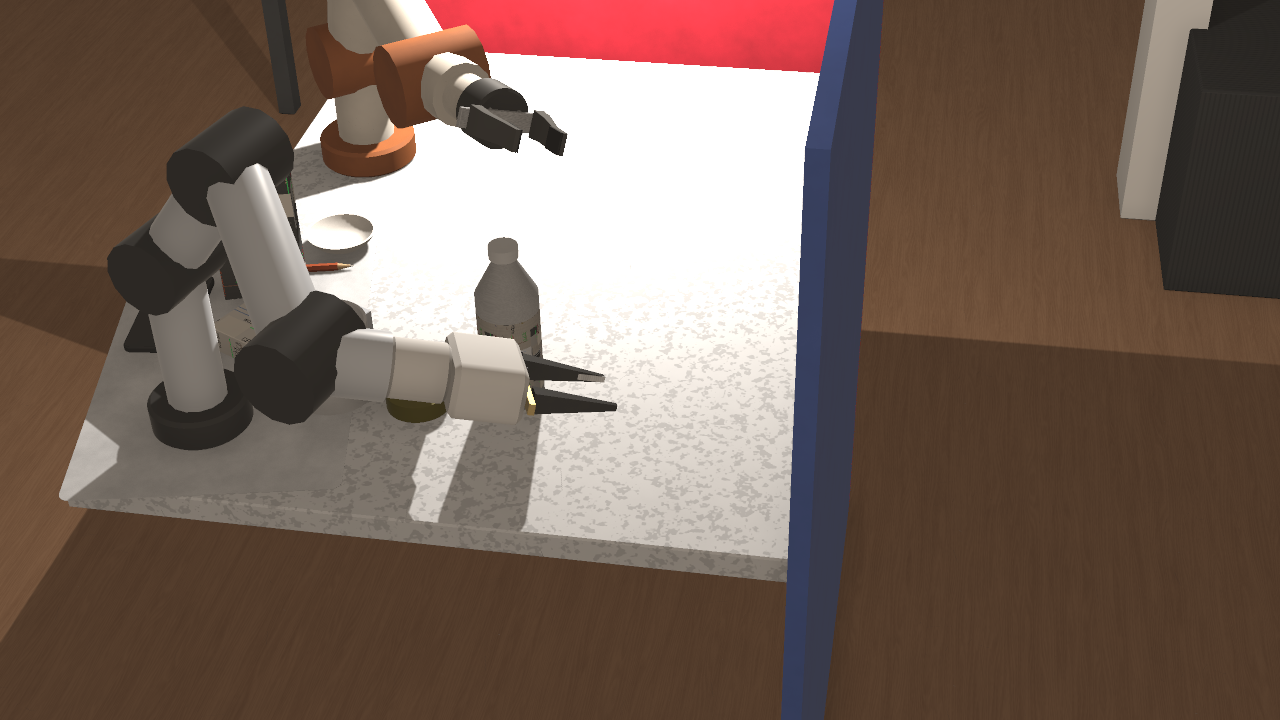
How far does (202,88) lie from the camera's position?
4095 millimetres

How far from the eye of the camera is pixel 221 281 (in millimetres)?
1992

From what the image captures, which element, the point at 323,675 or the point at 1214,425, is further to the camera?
the point at 1214,425

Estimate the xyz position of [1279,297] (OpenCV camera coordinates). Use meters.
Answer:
(1.218, -0.119, 3.293)

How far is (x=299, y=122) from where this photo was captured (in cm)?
394.9

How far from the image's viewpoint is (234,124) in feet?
5.051

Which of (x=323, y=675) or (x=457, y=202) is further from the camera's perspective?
(x=323, y=675)

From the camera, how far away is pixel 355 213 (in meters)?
2.109

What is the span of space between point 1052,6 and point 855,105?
2859mm

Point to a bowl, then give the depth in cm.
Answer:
[341,232], 206.5 cm

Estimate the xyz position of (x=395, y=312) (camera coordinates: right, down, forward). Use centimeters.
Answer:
(-27.4, -5.3, 193.5)

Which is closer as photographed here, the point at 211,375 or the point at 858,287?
the point at 211,375

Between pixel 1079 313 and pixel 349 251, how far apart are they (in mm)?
1717

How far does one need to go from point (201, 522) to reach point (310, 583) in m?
0.251

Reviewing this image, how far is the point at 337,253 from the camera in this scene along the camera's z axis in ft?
6.623

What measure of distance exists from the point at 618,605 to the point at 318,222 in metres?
0.885

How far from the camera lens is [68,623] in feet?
8.713

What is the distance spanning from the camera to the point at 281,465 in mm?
1720
